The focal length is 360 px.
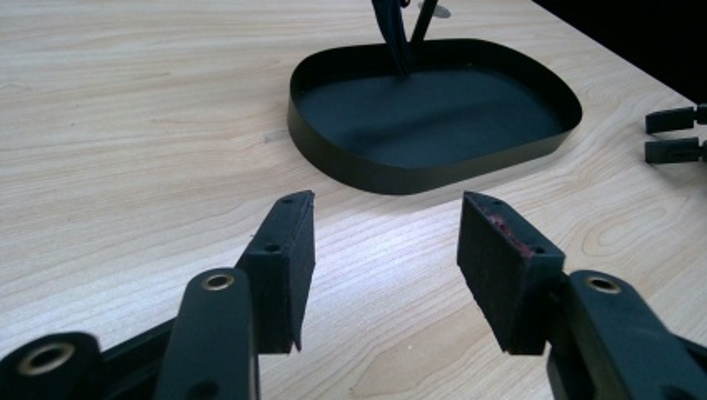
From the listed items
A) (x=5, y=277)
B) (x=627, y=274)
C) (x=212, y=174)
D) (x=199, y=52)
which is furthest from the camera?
(x=199, y=52)

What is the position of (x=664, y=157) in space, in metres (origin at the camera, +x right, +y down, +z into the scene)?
(0.306, -0.042, 0.354)

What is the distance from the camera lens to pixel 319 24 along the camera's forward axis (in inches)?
16.24

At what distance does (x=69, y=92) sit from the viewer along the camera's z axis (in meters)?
0.263

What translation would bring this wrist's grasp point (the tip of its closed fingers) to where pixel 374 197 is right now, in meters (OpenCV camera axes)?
(0.005, -0.010, 0.147)

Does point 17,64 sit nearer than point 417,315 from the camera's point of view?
No

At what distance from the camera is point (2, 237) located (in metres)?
0.187

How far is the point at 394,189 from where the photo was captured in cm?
26.0

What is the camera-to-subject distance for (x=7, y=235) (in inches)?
7.42

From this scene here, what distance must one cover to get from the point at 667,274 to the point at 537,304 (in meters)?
0.285

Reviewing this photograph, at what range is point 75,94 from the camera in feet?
0.862

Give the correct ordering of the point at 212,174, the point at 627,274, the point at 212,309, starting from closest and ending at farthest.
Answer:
the point at 212,309
the point at 212,174
the point at 627,274

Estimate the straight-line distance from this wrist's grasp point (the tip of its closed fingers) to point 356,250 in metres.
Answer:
0.118

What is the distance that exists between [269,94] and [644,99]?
484mm

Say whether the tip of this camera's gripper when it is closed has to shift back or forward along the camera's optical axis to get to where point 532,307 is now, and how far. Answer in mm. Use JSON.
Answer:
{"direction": "back", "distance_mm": 40}

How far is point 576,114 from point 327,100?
24.4cm

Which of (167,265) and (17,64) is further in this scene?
(17,64)

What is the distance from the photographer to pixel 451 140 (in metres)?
0.319

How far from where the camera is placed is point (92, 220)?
204 millimetres

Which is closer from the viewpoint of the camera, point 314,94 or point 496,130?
point 314,94

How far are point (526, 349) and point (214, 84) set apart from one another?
0.304 meters

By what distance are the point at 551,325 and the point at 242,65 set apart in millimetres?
328

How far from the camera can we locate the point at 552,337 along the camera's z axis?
72mm

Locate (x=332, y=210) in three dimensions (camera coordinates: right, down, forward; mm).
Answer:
(-14, 7, 245)

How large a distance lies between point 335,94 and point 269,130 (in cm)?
7.9

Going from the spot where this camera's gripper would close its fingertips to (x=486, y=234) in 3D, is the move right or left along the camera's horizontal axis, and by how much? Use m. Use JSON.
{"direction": "right", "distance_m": 0.022}

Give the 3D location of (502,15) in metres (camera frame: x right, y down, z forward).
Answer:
(0.231, -0.287, 0.559)
